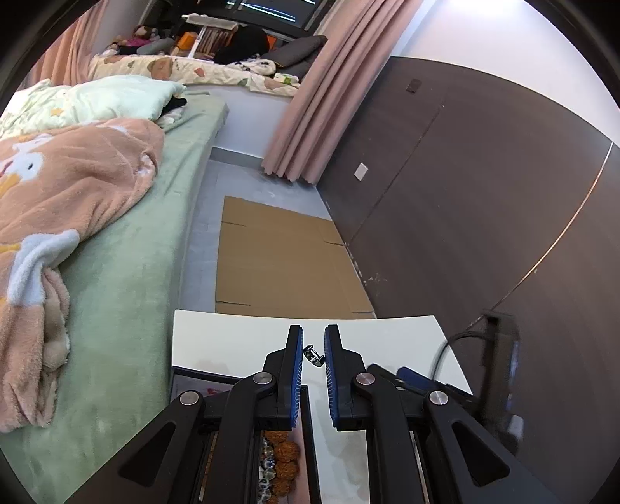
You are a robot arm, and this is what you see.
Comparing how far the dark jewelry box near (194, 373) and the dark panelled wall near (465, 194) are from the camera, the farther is the dark panelled wall.
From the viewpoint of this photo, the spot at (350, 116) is 53 in away.
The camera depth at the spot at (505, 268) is 22 in.
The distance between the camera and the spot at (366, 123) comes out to 52 in.
